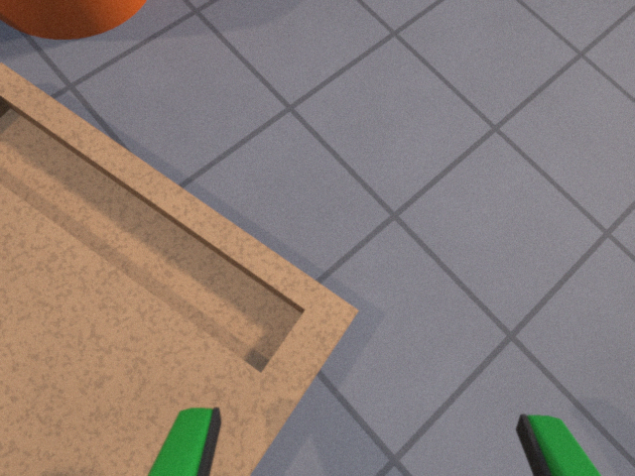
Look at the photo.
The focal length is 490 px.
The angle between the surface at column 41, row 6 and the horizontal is 83°.
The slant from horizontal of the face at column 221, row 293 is 0°.
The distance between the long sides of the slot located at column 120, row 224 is 2cm.
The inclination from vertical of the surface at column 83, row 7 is 8°.
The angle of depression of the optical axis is 71°.
